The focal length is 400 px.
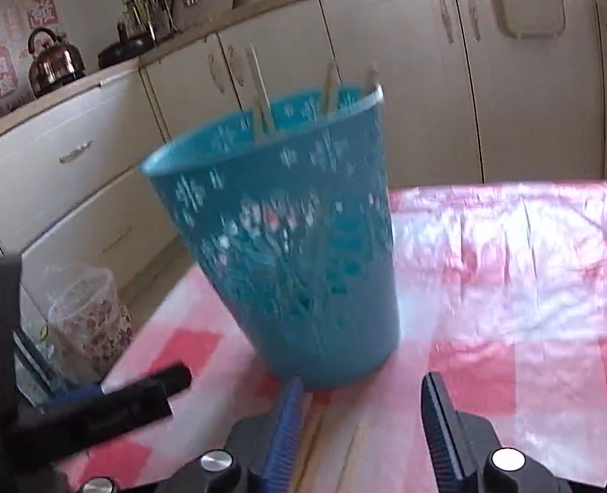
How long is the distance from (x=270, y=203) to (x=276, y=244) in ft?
0.07

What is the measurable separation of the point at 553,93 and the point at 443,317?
0.94 metres

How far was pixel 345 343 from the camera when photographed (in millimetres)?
222

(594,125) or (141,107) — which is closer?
(594,125)

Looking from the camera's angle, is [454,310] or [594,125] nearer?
[454,310]

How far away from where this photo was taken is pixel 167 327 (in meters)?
0.35

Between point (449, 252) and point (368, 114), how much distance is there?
0.617 ft

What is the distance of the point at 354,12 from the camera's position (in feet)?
3.23

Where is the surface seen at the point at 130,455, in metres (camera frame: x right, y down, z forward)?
(-0.126, 0.139, 0.234)

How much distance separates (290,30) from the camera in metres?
1.08

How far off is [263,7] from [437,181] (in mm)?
766

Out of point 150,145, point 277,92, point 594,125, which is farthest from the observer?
point 150,145

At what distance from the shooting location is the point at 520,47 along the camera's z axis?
0.84 meters

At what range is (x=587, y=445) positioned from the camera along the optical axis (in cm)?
14.5

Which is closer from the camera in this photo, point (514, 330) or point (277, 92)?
point (514, 330)

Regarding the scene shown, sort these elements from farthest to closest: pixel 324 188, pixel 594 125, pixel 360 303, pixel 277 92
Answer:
pixel 277 92 > pixel 594 125 > pixel 360 303 > pixel 324 188

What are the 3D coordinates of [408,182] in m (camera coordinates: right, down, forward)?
(0.324, -0.202, 1.220)

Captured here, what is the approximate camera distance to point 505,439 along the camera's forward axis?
0.557 feet

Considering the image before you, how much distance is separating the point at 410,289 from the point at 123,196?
1.27m

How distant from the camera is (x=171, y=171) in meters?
0.17

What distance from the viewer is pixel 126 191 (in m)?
1.33

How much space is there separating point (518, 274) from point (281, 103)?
0.700 feet

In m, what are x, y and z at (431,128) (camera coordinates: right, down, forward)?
(0.356, -0.346, 1.085)
